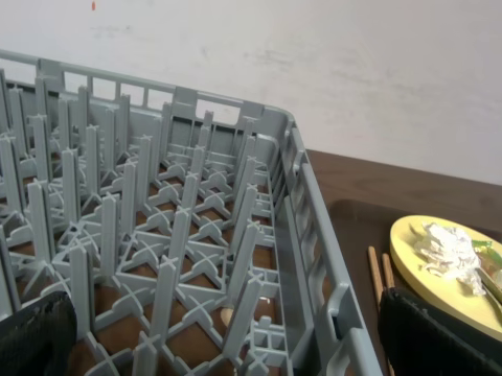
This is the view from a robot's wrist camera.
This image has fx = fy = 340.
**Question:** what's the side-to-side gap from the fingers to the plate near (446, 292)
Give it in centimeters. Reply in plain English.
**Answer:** The lateral shift required before the jaws line up with the plate near (446, 292) is 23.5 cm to the right.

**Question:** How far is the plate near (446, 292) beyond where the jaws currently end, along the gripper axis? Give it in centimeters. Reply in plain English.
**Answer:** To be level with the plate near (446, 292), the gripper must still advance 20.1 cm.

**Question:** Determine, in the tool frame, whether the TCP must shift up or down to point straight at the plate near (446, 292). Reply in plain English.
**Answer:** In the end effector's frame, the vertical direction toward the plate near (446, 292) is down.

